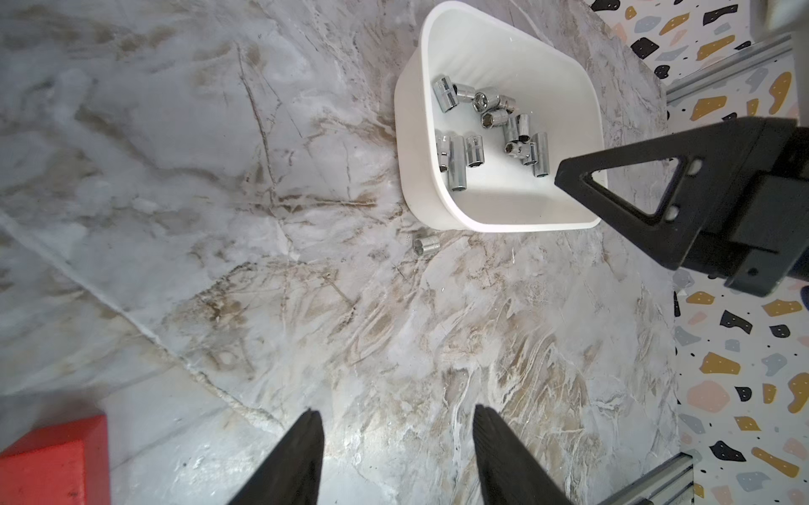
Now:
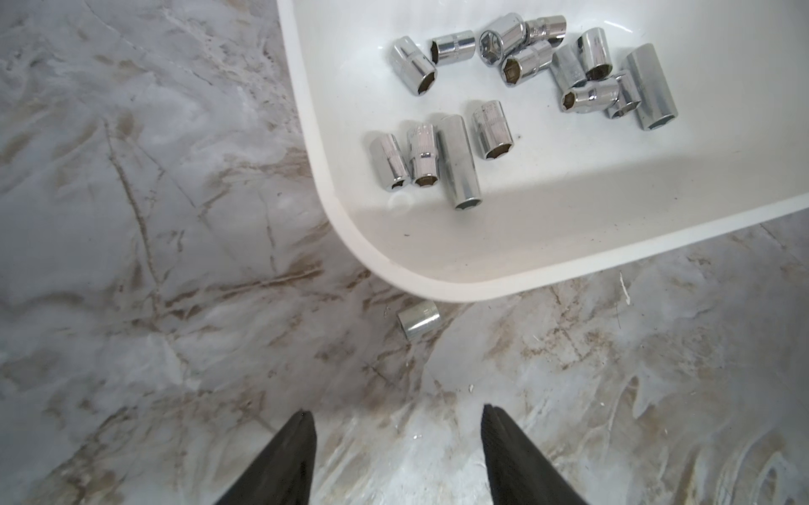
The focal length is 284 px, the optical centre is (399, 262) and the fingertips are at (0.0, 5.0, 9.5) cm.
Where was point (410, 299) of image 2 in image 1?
[420, 234]
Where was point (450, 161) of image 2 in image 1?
[454, 161]
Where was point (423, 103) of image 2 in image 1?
[445, 120]
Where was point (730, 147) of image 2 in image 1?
[564, 197]
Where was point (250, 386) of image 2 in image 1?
[330, 265]
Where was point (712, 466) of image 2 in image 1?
[530, 345]
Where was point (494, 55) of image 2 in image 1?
[480, 107]
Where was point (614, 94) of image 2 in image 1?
[528, 153]
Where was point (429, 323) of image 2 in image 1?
[433, 249]
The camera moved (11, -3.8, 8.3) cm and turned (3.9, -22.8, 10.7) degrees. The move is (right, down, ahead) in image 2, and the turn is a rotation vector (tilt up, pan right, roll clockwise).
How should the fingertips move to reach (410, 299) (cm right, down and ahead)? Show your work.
In image 1: (420, 234)
Lens distortion: small
Corrected for the turn = (420, 234) rotated by (-3.9, 22.8, -10.7) degrees = (538, 236)
Disparity in x = 538 - 410 = 128 px
Pixels from centre = 538 - 399 = 139 px
Depth = (focal length * move right - pixels from centre * move ahead) / disparity = (284 * 11 - 139 * 8.3) / 128 = (3124 - 1153.7) / 128 = 1970.3 / 128 = 15.4 cm
Right of the camera = (x - centre x) * depth / focal length = (410 - 399) * 15.4 / 284 = 0.6 cm
Down from the camera = (y - centre y) * depth / focal length = (299 - 262) * 15.4 / 284 = 2.0 cm
Offset = (right, down, depth) - fingertips = (0.6, 2.0, 15.4) - (0.0, 5.0, 9.5) = (0.6, -3.0, 5.9) cm
Between the fingers? no
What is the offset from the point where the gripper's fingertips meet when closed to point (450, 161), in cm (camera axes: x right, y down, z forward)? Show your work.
In image 1: (454, 161)
Lens distortion: small
Corrected for the turn = (454, 161) rotated by (-3.9, 22.8, -10.7) degrees = (562, 147)
Disparity in x = 562 - 450 = 112 px
Pixels from centre = 562 - 399 = 163 px
Depth = (focal length * move right - pixels from centre * move ahead) / disparity = (284 * 11 - 163 * 8.3) / 112 = (3124 - 1352.9) / 112 = 1771.1 / 112 = 15.8 cm
Right of the camera: about 2.8 cm
Down from the camera: about -5.3 cm
Offset = (right, down, depth) - fingertips = (2.8, -5.3, 15.8) - (0.0, 5.0, 9.5) = (2.8, -10.3, 6.3) cm
Between the fingers? no
